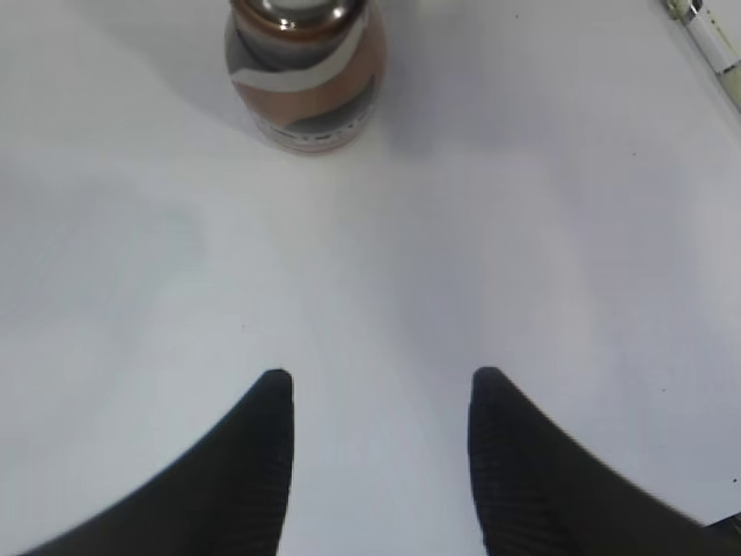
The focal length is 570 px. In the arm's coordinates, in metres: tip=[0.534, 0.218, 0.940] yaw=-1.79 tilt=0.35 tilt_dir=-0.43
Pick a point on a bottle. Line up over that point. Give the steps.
Bottle: pixel (305, 58)
Going straight down, the gripper lands at: (353, 312)
Error right in the image: about -0.018 m
Error up in the image: about 0.089 m
Image right, in the arm's axes = (cos(yaw), sin(yaw)) = (cos(-1.79), sin(-1.79)) = (-0.217, -0.976)
Image up, in the arm's axes = (-sin(yaw), cos(yaw)) = (0.976, -0.217)
Move = error right * image right + error up * image up = -0.018 * (-0.217, -0.976) + 0.089 * (0.976, -0.217) = (0.091, -0.002) m
New position = tip + move = (0.534, 0.218) + (0.091, -0.002) = (0.625, 0.216) m
Distance to move = sqrt(0.091^2 + (-0.002)^2) = 0.091 m
Lined up already (within 0.02 m)? 0.091 >= 0.02, so no
